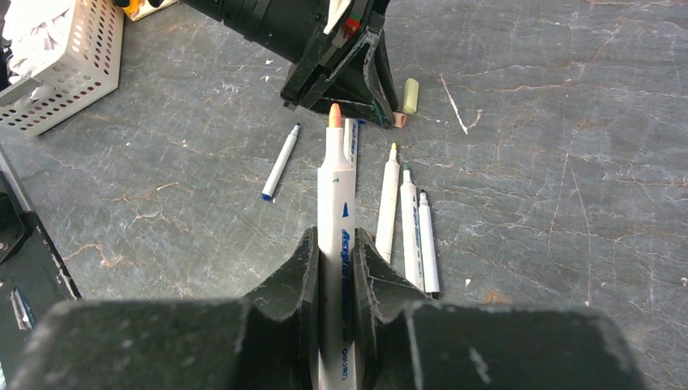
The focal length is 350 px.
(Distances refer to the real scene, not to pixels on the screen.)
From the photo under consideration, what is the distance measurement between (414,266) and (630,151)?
0.559 ft

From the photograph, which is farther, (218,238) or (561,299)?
(218,238)

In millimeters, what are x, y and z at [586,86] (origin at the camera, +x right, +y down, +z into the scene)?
(189, -85, 269)

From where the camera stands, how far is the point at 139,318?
3.3 cm

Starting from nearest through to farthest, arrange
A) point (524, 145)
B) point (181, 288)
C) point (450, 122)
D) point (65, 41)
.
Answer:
point (524, 145) → point (450, 122) → point (181, 288) → point (65, 41)

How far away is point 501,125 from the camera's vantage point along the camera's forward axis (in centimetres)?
28.3

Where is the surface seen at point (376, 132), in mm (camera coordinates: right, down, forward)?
(32, -60, 327)

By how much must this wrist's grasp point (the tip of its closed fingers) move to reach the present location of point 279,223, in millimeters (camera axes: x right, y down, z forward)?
(-58, 9, 182)

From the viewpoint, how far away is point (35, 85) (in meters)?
0.481

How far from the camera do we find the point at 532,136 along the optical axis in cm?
27.1

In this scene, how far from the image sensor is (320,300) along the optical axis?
111mm

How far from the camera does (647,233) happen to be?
222 millimetres

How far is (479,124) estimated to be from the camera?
0.953 feet

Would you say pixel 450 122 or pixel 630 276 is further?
pixel 450 122

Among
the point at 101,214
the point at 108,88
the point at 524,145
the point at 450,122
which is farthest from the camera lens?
the point at 108,88

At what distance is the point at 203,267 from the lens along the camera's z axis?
348 millimetres

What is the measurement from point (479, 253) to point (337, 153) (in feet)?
0.606

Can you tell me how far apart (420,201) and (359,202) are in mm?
55

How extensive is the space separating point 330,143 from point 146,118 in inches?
18.04

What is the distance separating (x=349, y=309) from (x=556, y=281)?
0.185 meters

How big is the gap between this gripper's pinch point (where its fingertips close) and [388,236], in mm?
136

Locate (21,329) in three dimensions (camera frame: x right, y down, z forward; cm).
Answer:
(-37.9, 15.7, 41.2)

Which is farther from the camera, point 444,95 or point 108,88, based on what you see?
point 108,88

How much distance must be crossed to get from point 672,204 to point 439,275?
15.4cm

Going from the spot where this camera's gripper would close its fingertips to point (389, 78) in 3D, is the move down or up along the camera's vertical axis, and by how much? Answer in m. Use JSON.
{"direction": "up", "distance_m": 0.114}

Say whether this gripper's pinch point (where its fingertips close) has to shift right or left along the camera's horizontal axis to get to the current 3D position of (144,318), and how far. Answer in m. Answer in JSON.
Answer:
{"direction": "left", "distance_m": 0.018}

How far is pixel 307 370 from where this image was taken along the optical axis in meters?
0.070
